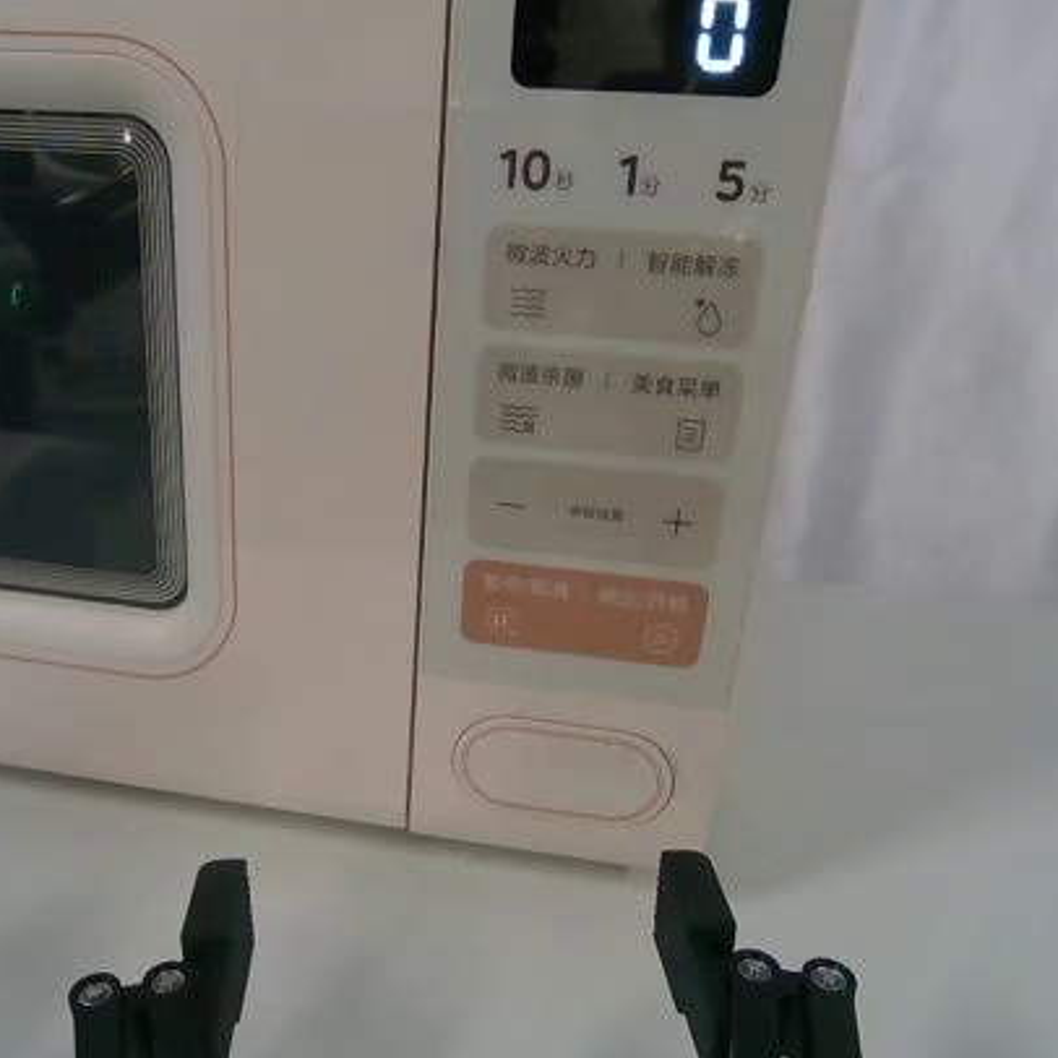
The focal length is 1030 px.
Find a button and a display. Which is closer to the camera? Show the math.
Button: at (538, 767), depth ≈ 26.9 cm
Display: at (605, 24), depth ≈ 20.1 cm
Depths: 20.1 < 26.9
Answer: display
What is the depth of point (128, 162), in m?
0.234
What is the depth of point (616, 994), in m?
0.256
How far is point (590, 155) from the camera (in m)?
0.211
